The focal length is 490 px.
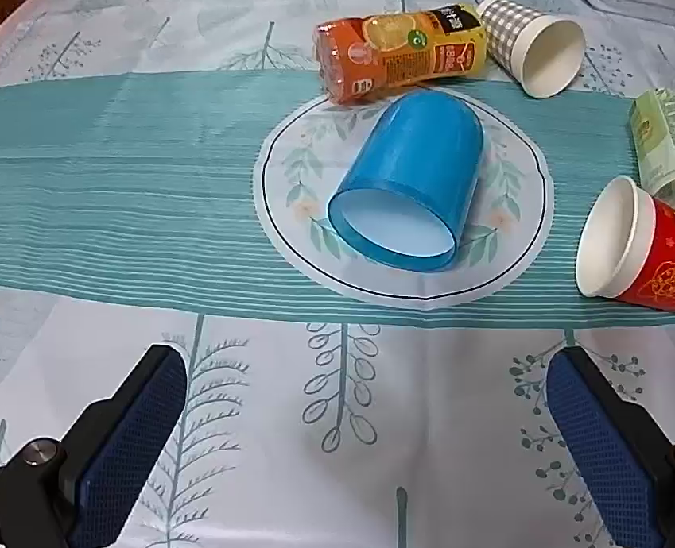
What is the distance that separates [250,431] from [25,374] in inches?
5.71

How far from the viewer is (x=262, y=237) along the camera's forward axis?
0.975ft

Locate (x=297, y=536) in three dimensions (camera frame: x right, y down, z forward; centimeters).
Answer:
(-2.0, 12.4, 20.6)

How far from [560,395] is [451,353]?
14.8 cm

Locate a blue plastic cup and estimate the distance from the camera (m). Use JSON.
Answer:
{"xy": [412, 183], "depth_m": 0.239}

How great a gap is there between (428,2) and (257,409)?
0.432 metres

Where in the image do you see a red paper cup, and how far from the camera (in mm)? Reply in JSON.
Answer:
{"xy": [654, 250], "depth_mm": 215}

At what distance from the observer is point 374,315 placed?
266mm

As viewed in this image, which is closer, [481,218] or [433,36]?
[481,218]

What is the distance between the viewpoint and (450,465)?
22.2 cm

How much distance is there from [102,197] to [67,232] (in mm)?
36

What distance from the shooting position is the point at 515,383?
0.243m

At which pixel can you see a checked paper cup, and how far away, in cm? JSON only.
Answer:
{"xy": [531, 44], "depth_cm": 31.7}

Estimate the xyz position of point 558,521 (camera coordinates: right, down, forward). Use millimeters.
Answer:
(106, 125, 202)

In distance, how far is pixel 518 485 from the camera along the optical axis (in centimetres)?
21.4

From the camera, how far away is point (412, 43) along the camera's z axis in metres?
0.323

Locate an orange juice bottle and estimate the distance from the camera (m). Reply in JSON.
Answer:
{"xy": [404, 52], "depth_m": 0.324}

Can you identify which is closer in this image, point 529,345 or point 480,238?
point 529,345

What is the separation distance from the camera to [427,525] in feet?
0.679

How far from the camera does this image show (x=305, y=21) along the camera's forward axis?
429 mm
